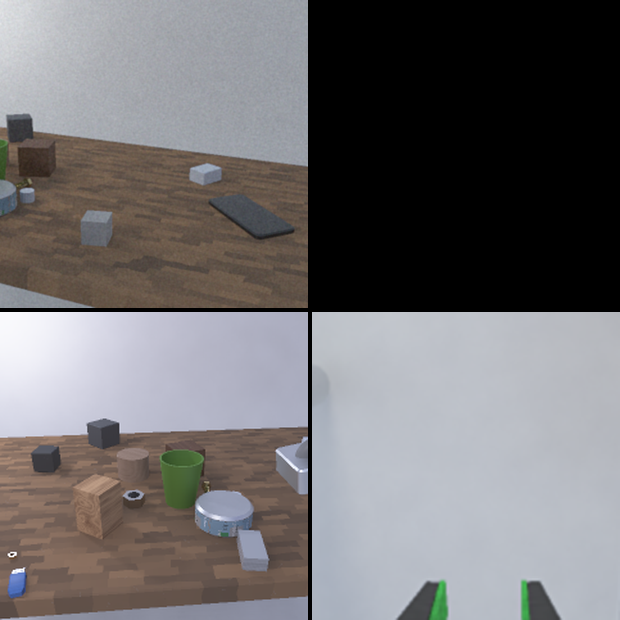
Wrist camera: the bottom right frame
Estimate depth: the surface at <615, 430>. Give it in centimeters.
96.0 cm.
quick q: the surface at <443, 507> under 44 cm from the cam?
Nope.
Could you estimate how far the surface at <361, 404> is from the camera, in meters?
0.998 m.
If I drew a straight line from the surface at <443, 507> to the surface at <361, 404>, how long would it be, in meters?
0.280 m.
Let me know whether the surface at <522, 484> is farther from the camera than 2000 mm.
Nope.
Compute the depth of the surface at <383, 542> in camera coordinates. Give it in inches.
42.5 in.
